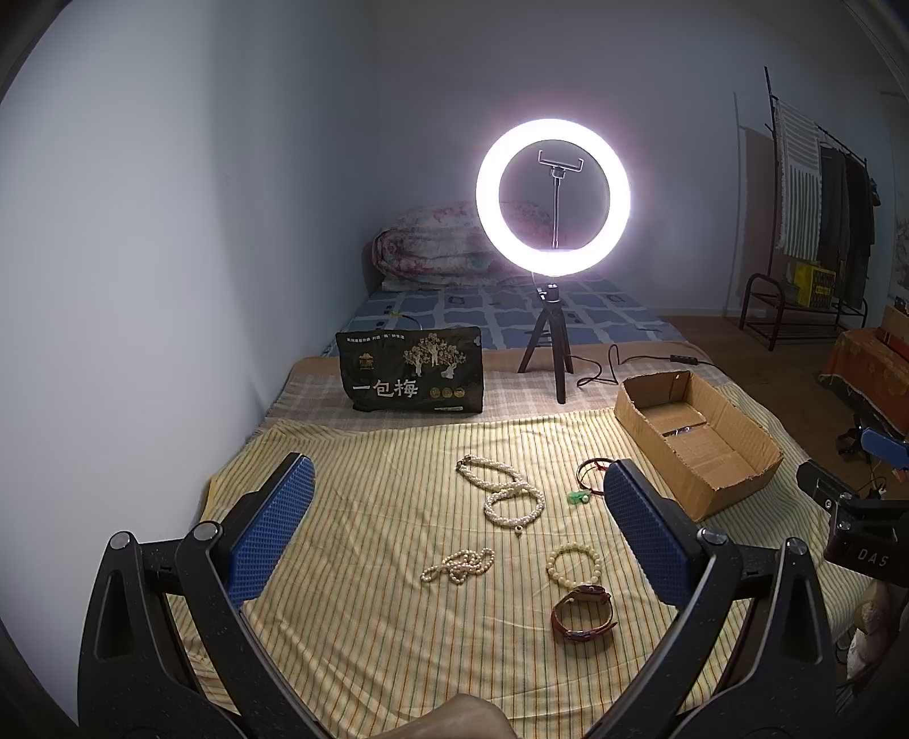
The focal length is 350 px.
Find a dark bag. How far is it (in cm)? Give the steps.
Pixel: (412, 372)
Endpoints: (341, 374), (483, 370)
Size in pixels = sqrt((483 - 341)**2 + (374 - 370)**2) = 142 px
True size ~ 23.9 cm
Depth = focal length * true size / size in pixels = 350 * 23.9 / 142 = 58.9 cm
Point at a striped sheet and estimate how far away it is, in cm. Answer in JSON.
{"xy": [364, 626], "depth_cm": 26.1}
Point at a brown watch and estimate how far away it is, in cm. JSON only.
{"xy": [584, 613], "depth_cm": 25.9}
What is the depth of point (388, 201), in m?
1.643
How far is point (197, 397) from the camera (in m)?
0.408
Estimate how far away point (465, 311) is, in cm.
109.5
